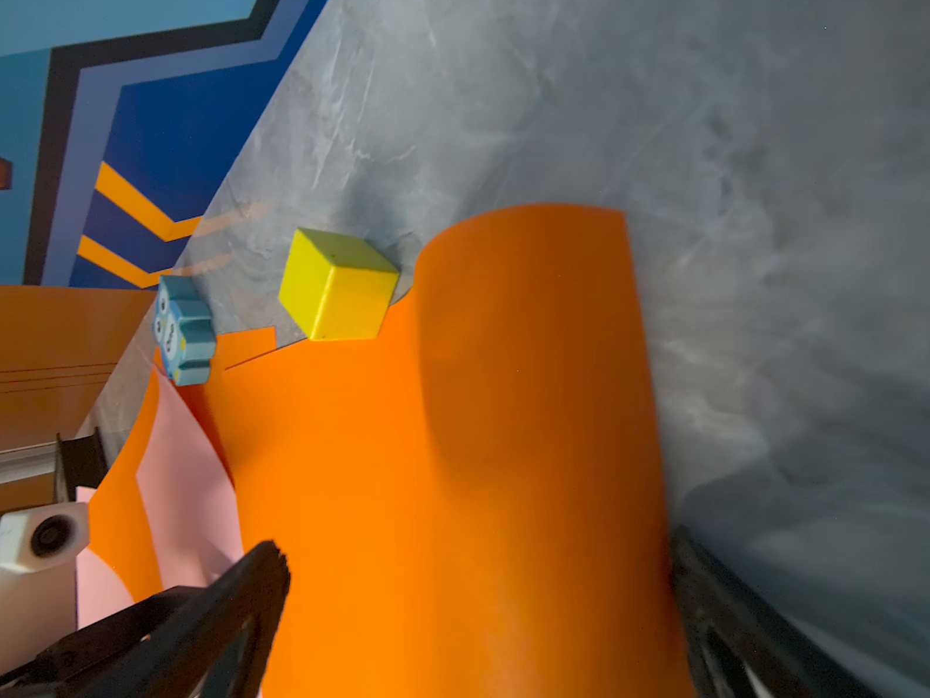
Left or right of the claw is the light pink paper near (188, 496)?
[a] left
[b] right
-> [a]
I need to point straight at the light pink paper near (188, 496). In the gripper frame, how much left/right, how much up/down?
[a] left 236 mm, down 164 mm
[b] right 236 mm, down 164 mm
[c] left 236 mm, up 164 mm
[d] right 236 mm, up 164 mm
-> [a]
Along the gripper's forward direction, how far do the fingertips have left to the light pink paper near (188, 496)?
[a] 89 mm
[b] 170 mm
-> [b]
